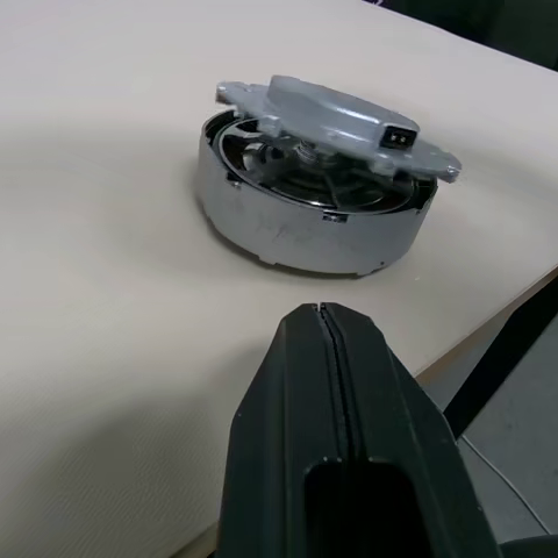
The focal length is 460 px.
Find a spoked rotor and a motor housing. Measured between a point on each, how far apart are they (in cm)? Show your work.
Spoked rotor: at (316, 174), depth ≈ 14.9 cm
Motor housing: at (305, 227), depth ≈ 14.1 cm
Difference across the image ≈ 1.9 cm
Depth difference = 14.9 - 14.1 = 0.8 cm
Total distance = sqrt(difference across the image^2 + depth difference^2) = sqrt(1.9^2 + 0.8^2) = 2.1 cm
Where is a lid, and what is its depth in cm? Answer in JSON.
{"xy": [333, 122], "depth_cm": 15.0}
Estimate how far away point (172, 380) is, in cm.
11.1
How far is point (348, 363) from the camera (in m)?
0.070
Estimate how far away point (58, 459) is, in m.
0.092
